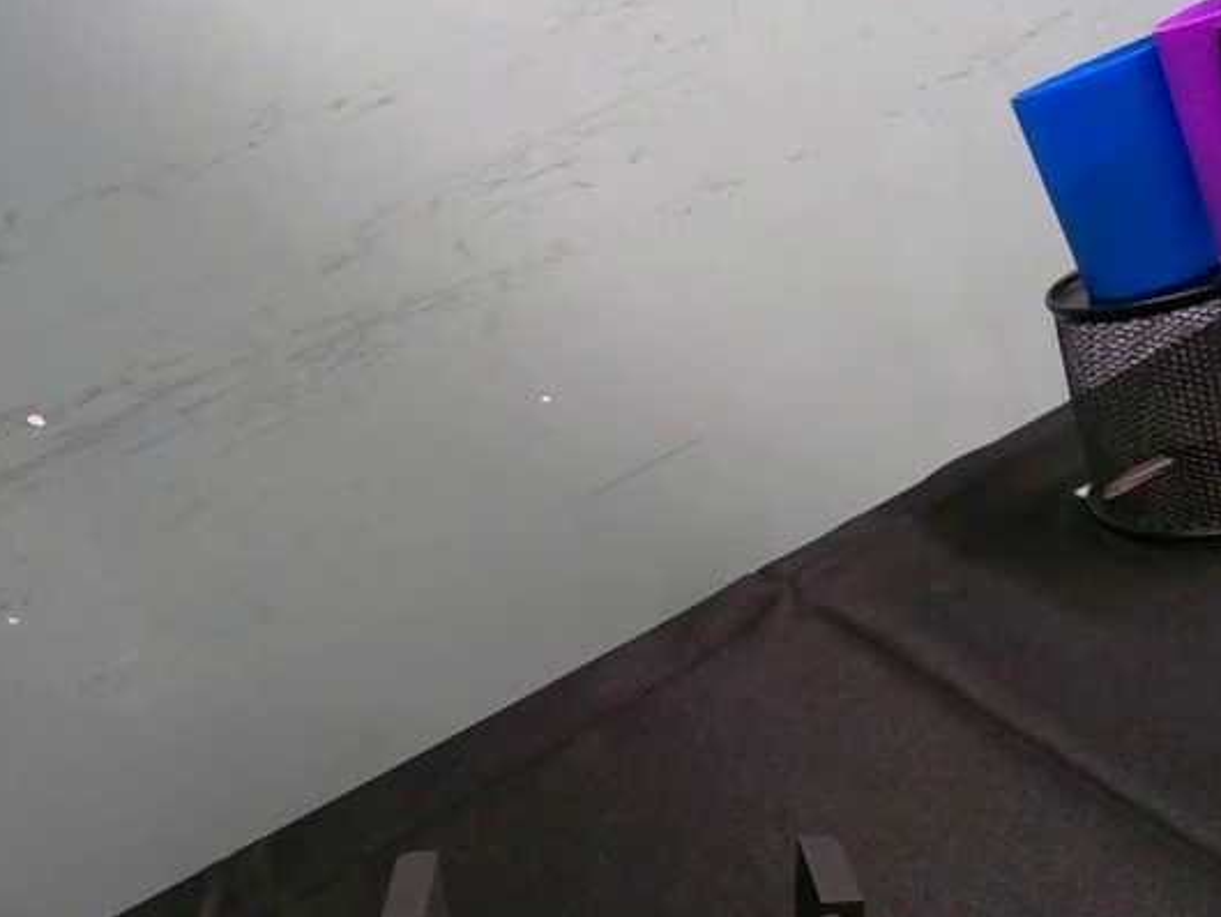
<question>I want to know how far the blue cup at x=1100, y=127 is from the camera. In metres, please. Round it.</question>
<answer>~0.30m</answer>
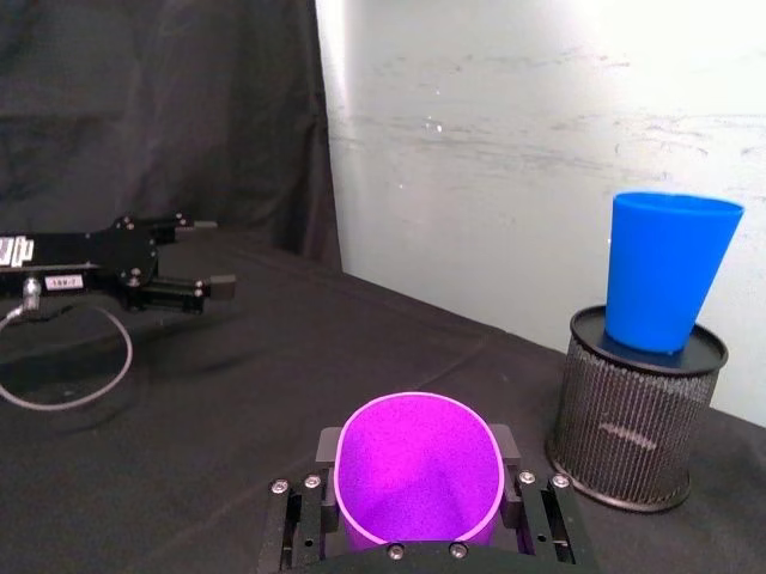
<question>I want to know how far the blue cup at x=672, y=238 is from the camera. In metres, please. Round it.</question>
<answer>~0.23m</answer>
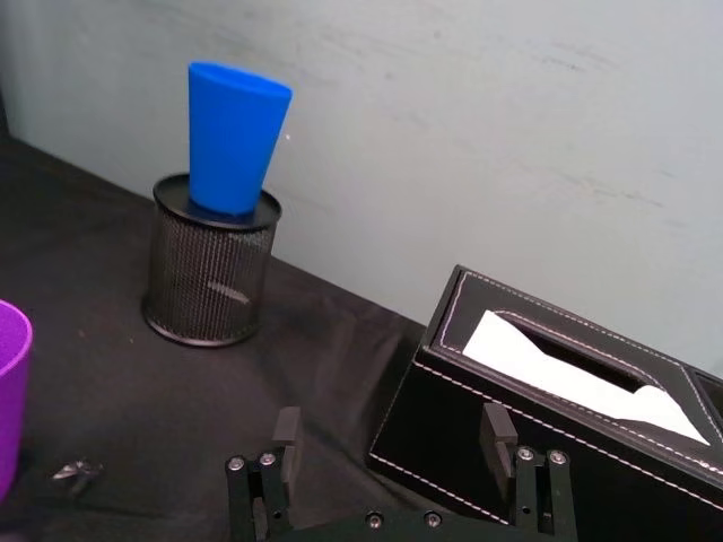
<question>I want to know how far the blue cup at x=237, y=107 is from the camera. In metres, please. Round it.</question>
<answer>~0.25m</answer>
